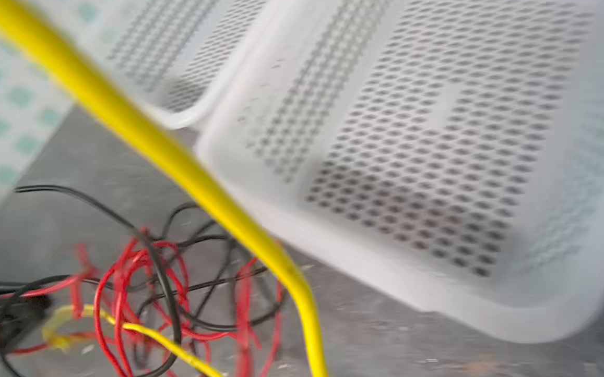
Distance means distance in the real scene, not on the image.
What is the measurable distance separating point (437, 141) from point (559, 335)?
201 millimetres

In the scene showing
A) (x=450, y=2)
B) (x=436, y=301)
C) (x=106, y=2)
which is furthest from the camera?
(x=106, y=2)

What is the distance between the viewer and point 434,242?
0.275 m

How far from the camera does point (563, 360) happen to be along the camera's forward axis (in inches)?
8.42

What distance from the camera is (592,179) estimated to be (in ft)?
0.587

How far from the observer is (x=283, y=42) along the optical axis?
31.5cm

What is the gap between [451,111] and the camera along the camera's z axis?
32.2cm

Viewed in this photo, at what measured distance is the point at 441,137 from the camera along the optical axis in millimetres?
314

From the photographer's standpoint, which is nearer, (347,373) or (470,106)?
(347,373)

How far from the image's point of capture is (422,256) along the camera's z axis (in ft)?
0.899

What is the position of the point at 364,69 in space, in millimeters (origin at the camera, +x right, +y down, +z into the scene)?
(69, -119, 385)

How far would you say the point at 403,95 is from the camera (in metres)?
0.352

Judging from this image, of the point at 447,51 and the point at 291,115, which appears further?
the point at 447,51

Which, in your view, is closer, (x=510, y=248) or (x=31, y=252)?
(x=510, y=248)

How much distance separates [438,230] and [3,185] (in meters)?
0.724

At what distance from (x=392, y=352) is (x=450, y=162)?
6.17 inches

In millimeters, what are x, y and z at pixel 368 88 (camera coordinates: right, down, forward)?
(72, -98, 375)

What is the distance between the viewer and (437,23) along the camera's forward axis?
0.374m

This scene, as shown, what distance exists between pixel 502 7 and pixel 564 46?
7.5 cm

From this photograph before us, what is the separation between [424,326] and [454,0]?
12.48 inches

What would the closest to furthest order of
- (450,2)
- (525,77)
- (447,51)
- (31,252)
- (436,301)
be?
(436,301) < (525,77) < (447,51) < (450,2) < (31,252)

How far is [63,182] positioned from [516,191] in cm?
57.4

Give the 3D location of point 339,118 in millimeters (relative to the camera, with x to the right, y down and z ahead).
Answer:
(41, -68, 370)
